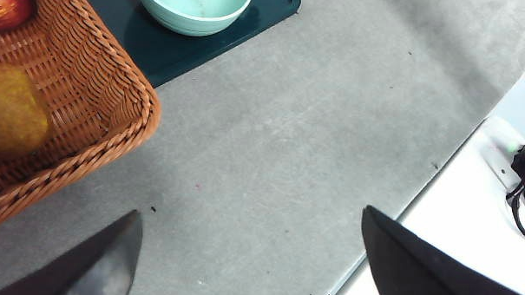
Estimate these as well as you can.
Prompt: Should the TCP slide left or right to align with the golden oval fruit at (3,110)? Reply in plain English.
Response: Compared with the jaws, the golden oval fruit at (3,110) is off to the left.

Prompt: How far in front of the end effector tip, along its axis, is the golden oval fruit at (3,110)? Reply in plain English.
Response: Moving straight along its axis, the tool tip reaches the level of the golden oval fruit at (3,110) after 0.158 m.

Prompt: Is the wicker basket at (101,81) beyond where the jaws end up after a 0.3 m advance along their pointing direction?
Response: nope

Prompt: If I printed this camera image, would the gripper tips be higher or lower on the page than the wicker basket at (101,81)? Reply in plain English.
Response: In the camera image, the gripper tips appear lower than the wicker basket at (101,81).

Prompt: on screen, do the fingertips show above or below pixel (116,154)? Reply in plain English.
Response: The fingertips appear below pixel (116,154) in the image.

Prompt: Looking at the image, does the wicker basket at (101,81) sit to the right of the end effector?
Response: nope

